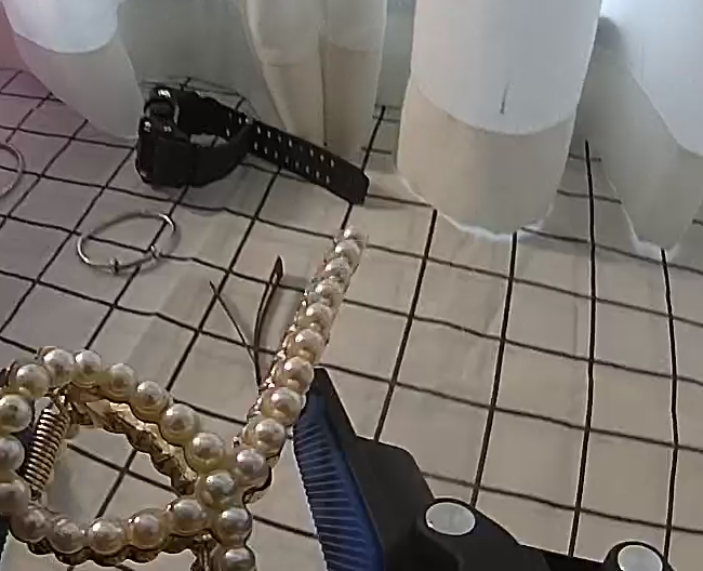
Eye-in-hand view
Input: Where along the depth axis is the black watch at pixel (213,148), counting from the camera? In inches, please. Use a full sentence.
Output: The range from the camera to the black watch at pixel (213,148) is 13.4 inches.
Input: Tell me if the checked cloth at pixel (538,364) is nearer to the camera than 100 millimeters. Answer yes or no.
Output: no
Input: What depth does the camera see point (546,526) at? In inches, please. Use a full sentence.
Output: From the lens, point (546,526) is about 10.2 inches away.
